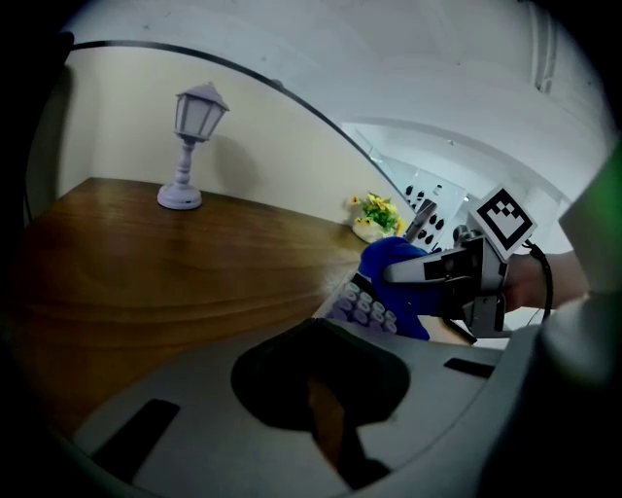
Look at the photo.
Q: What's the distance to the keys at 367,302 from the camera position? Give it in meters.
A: 0.145 m
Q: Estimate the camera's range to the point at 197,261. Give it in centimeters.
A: 13.2 cm
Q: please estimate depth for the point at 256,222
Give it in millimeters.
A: 263 mm
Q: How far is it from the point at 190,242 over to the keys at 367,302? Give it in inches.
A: 8.4 in
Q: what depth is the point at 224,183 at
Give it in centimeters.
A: 28.1 cm
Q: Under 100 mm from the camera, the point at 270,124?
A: No
